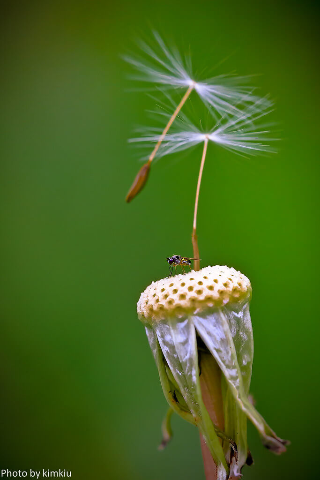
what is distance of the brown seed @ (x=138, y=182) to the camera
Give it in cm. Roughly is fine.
Approx. 4 cm
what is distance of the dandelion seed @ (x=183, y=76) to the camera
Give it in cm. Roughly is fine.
Approx. 5 cm
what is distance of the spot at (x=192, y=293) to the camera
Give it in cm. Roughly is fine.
Approx. 4 cm
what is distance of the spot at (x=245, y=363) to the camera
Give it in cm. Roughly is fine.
Approx. 4 cm
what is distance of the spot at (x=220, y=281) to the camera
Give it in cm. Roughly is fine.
Approx. 4 cm
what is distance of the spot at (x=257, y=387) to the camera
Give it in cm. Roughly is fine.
Approx. 7 cm
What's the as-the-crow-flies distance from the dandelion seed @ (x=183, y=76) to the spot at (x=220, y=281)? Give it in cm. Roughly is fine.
Approx. 2 cm
